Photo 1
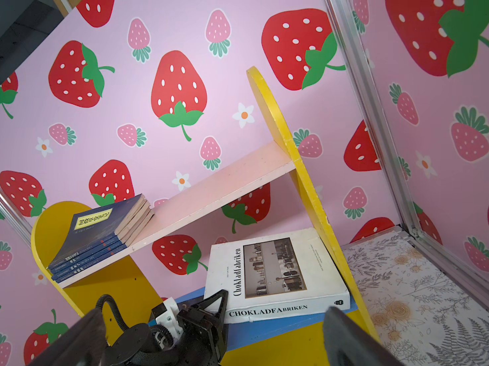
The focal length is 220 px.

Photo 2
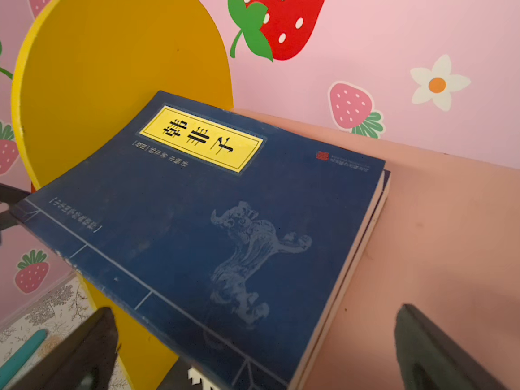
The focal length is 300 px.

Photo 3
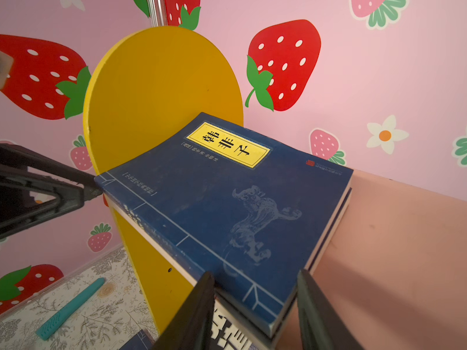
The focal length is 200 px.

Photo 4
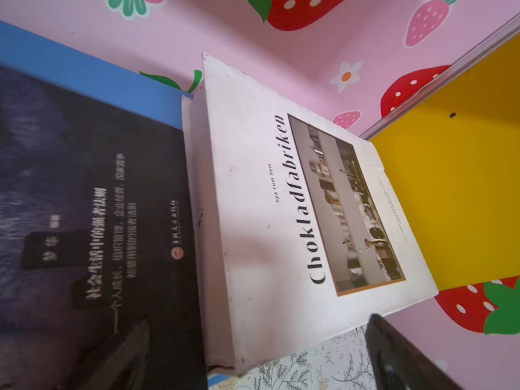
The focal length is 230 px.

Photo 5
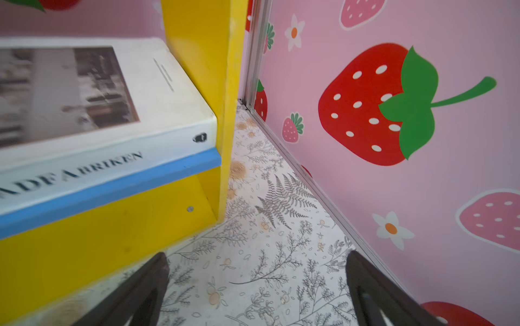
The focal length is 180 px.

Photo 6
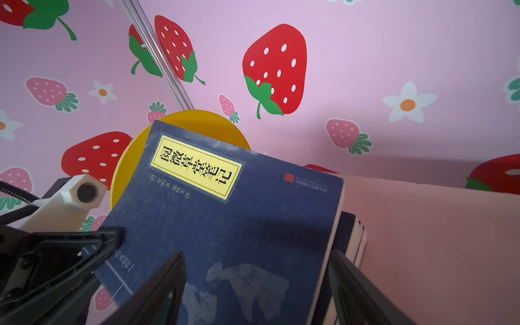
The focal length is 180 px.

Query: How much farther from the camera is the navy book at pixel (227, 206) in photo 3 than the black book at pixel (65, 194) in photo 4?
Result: 1.3 in
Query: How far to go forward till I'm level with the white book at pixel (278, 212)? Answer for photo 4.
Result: roughly 2.5 in
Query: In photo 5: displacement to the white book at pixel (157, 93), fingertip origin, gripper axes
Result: 3.8 in left, then 2.4 in up, then 5.1 in forward
